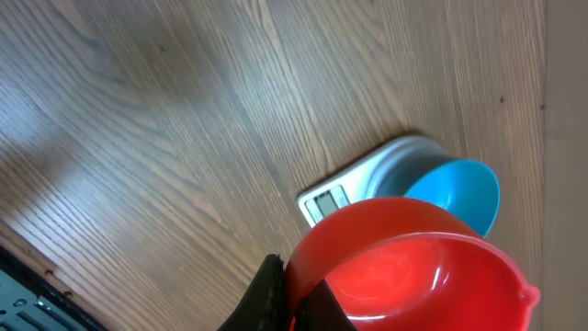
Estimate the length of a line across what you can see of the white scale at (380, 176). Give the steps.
Real size ≈ 20.4 cm
Edges: (307, 219), (437, 144)
Size in pixels = √((437 − 307)² + (219 − 144)²) = 150 px
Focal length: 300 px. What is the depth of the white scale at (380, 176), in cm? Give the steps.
Depth = focal length × real size / size in pixels = 300 × 20.4 / 150 = 40.8 cm
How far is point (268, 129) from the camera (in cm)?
35.6
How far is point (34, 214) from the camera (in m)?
0.311
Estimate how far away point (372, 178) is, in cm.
39.4
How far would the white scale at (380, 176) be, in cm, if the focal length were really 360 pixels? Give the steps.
Depth = focal length × real size / size in pixels = 360 × 20.4 / 150 = 49.0 cm
